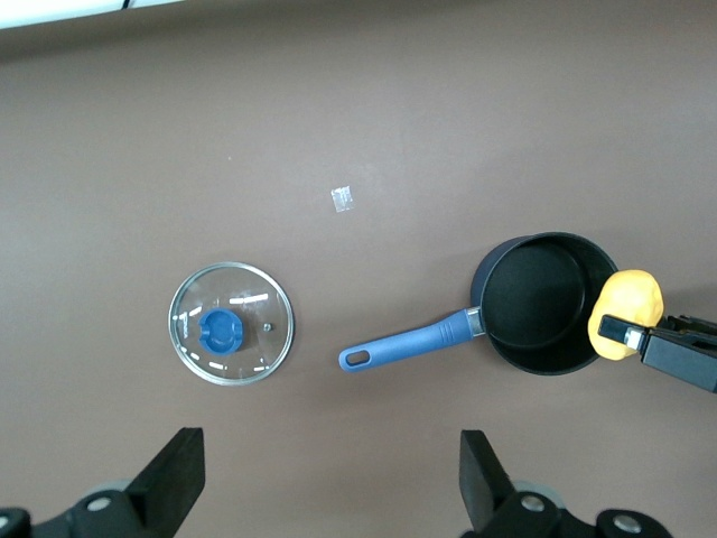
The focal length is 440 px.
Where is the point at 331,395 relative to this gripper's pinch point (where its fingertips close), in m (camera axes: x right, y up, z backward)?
(-0.033, -0.107, -0.441)

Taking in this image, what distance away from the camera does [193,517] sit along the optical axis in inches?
24.63

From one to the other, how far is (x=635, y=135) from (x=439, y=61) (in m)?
0.276

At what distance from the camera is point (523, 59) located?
561 millimetres

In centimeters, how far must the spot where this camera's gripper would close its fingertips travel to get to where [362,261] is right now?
43.1

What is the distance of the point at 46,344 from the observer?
60.7 centimetres

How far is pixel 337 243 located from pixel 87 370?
0.397 metres

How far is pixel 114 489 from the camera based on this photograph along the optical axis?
623 mm

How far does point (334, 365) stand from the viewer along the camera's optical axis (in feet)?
1.973

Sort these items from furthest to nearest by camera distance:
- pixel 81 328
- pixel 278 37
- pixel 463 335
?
1. pixel 81 328
2. pixel 278 37
3. pixel 463 335

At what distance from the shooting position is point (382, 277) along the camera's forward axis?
59.0cm

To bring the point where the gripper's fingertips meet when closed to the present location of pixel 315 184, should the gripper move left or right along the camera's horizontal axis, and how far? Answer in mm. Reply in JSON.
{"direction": "left", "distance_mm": 52}

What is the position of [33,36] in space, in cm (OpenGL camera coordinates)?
(-43.3, 31.3, -56.9)

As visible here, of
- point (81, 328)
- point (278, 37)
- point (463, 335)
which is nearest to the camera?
point (463, 335)

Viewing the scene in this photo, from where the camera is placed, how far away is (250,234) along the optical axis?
58.8cm

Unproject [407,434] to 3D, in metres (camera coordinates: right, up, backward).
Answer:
(0.063, -0.225, -0.608)

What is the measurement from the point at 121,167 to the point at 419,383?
0.502 m

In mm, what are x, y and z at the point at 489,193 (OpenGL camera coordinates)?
(169, 107, -577)

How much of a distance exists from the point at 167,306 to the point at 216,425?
0.595ft

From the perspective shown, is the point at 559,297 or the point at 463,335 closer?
the point at 463,335

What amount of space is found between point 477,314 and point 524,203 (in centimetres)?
17.3

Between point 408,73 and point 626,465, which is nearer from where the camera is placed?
point 408,73

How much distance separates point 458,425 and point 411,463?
8.6 cm

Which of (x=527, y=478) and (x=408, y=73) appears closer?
(x=408, y=73)

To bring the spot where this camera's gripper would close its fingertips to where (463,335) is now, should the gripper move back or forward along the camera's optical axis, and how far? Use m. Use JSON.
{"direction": "forward", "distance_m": 0.346}

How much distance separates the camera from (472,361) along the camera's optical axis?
59.7 centimetres

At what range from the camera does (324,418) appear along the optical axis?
0.608 metres
